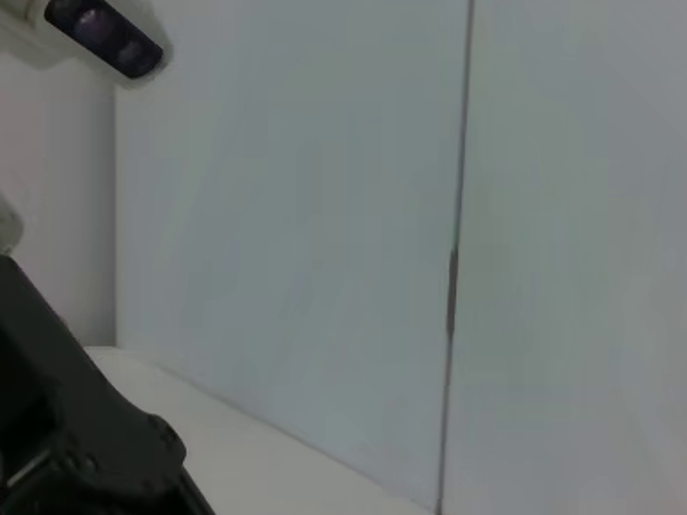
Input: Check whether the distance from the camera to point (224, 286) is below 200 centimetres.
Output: Yes
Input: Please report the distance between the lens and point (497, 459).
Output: 55.8 centimetres
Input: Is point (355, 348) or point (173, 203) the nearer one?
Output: Point (355, 348)
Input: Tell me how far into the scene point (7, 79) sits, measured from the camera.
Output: 80.9 centimetres
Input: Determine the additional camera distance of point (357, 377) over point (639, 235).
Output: 17.6 centimetres
